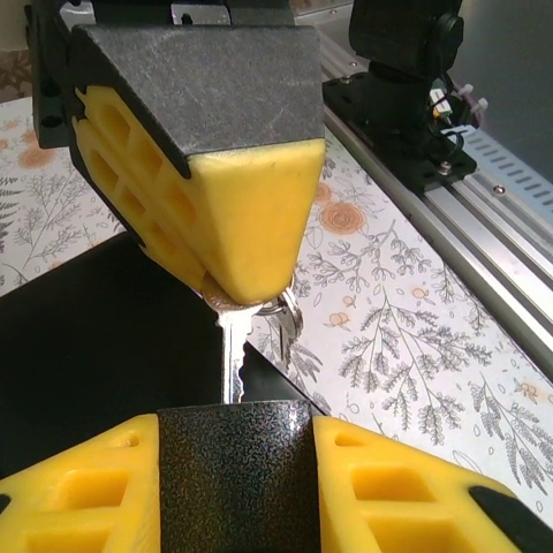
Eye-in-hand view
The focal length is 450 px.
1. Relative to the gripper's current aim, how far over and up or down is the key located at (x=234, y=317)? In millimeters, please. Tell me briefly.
1 millimeter to the left and 16 millimeters up.
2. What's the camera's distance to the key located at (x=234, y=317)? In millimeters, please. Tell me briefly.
Estimated at 108 millimeters.
